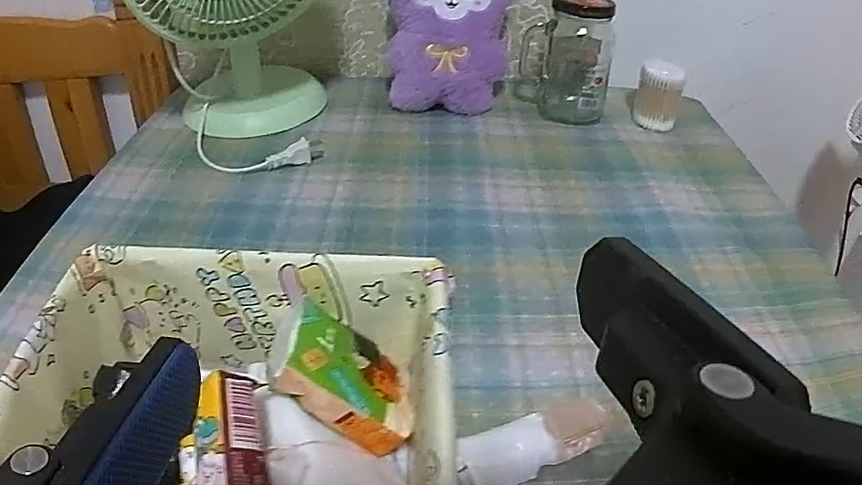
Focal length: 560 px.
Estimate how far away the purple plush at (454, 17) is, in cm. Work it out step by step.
Physical size ≈ 12.6 cm
Endpoints: (392, 17), (504, 18)
Apparent size = √((504 - 392)² + (18 - 17)²) = 112 px
Depth = focal length × physical size / apparent size = 560 × 12.6 / 112 = 63.0 cm
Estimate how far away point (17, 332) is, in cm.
33.4
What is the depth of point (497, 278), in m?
0.406
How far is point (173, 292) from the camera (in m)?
0.278
